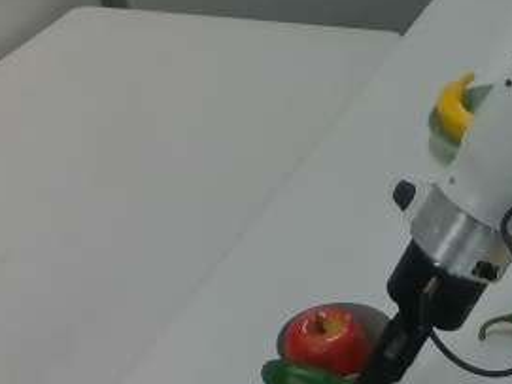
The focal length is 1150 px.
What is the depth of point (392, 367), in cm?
92.1
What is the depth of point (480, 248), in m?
0.902
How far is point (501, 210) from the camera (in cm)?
89.1
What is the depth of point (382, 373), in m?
0.927
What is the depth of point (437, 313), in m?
0.933
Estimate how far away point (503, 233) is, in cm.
89.8
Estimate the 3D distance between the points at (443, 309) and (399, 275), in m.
0.046
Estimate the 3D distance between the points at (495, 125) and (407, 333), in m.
0.186
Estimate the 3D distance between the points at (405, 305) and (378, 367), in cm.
5.5
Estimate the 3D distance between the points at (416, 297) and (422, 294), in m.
0.006
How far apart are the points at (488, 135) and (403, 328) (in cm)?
17.3
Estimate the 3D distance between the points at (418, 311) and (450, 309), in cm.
2.6
